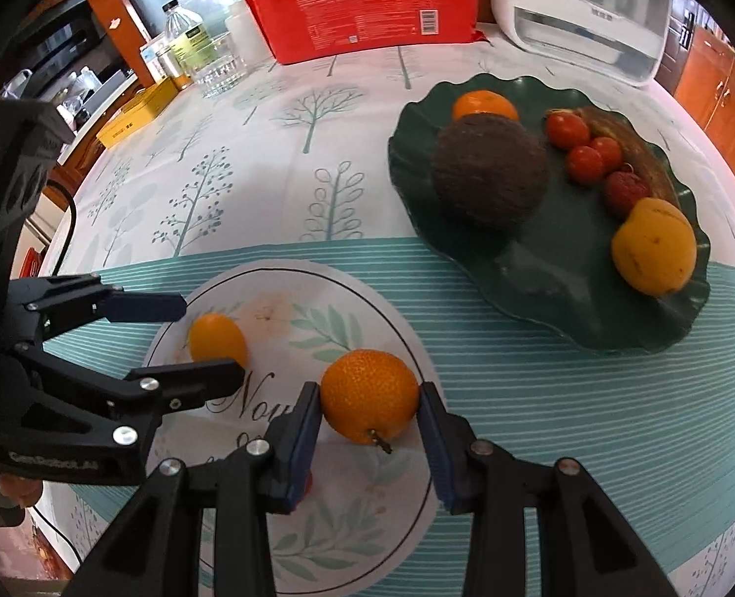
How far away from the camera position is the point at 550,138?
170 millimetres

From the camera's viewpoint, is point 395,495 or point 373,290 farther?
point 373,290

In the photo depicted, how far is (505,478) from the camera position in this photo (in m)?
0.061

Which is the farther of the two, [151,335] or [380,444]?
[151,335]

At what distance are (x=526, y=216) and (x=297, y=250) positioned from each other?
13.0 cm

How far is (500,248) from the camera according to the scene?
146 millimetres

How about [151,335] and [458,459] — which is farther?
[151,335]

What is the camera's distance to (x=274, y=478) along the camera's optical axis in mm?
68

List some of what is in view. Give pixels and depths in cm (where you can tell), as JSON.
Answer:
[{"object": "white appliance", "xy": [588, 16]}, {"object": "big brown avocado", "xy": [491, 169], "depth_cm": 11.4}, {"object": "orange", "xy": [368, 394], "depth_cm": 10.2}, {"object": "yellow apricot", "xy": [655, 253]}, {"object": "dark green plate", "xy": [555, 278], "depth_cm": 13.6}, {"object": "drinking glass", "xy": [217, 69]}]

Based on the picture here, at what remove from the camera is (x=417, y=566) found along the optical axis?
9.9 centimetres

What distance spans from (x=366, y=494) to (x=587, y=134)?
264 mm

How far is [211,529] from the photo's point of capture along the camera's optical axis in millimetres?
117

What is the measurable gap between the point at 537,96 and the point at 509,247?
0.572 feet

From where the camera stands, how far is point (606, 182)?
0.139 m

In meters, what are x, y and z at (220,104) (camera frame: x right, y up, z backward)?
(-0.195, 0.261, -0.306)

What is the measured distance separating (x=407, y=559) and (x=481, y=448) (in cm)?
8.5

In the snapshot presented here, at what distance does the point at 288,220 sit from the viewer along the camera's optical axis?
19.0cm

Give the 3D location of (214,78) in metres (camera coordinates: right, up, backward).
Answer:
(-0.228, 0.332, -0.316)
